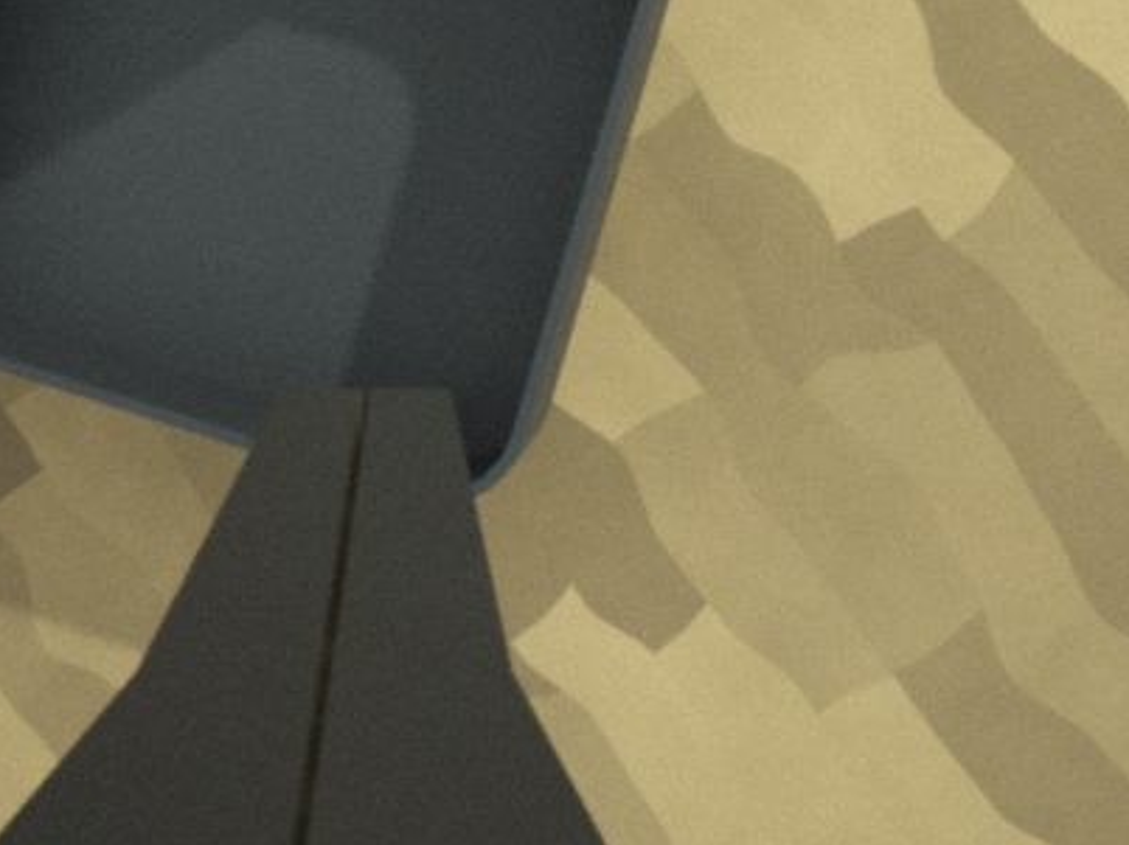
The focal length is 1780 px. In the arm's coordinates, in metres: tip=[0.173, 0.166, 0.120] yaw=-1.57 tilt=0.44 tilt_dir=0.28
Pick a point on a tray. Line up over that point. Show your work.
Tray: at (242, 80)
Where the gripper would land: (560, 291)
Error right in the picture ≈ -0.071 m
Error up in the picture ≈ 0.039 m
Picture right, in the arm's axes = (cos(yaw), sin(yaw)) = (cos(-1.57), sin(-1.57)) = (0.001, -1.000)
Picture up, in the arm's axes = (-sin(yaw), cos(yaw)) = (1.000, 0.001)
Move = error right × picture right + error up × picture up = -0.071 × (0.001, -1.000) + 0.039 × (1.000, 0.001) = (0.039, 0.071) m
Goal = tip + move = (0.173, 0.166) + (0.039, 0.071) = (0.212, 0.237) m
Distance to move = √(0.039² + 0.071²) = 0.081 m
Lined up to begin with (within 0.02 m)? 0.081 ≥ 0.02, so no
